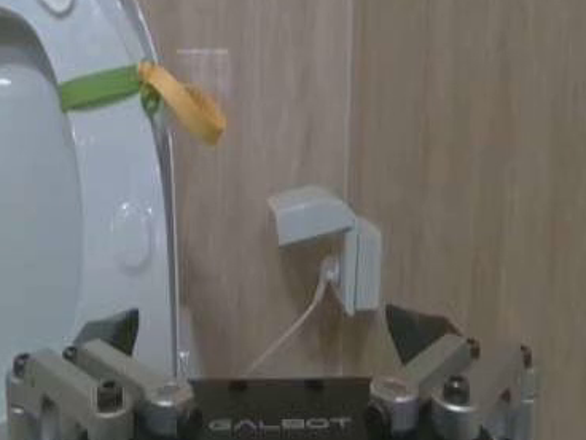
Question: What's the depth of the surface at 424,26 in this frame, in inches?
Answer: approx. 25 in

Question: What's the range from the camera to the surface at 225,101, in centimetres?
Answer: approx. 80 cm

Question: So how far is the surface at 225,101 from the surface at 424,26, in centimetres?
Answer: approx. 31 cm

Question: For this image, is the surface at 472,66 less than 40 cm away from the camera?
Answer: no

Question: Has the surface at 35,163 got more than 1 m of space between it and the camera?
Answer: no

